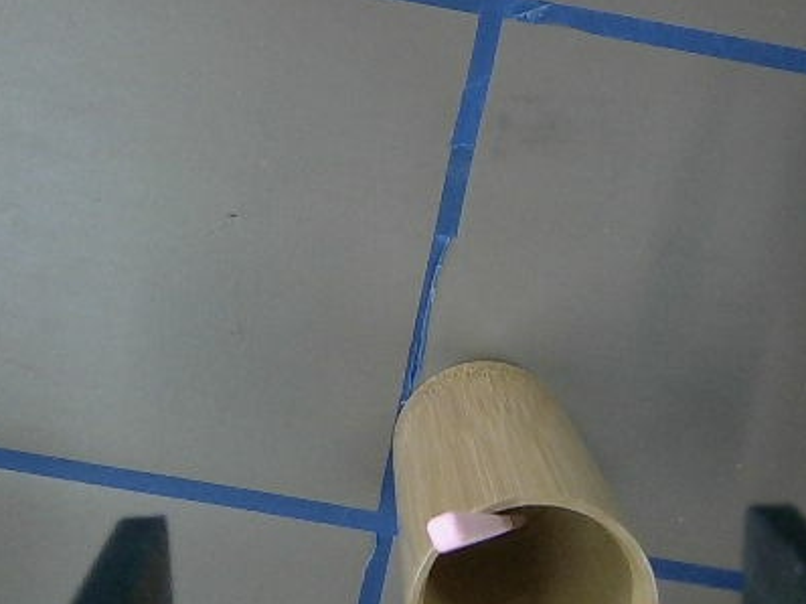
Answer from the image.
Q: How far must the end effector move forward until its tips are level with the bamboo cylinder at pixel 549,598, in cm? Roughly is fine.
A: It's 19 cm.
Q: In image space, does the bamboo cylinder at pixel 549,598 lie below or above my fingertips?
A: In the picture, the bamboo cylinder at pixel 549,598 is below the fingertips.
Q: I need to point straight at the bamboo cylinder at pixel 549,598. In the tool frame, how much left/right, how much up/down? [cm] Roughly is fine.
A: Move the gripper 5 cm right and 12 cm down.
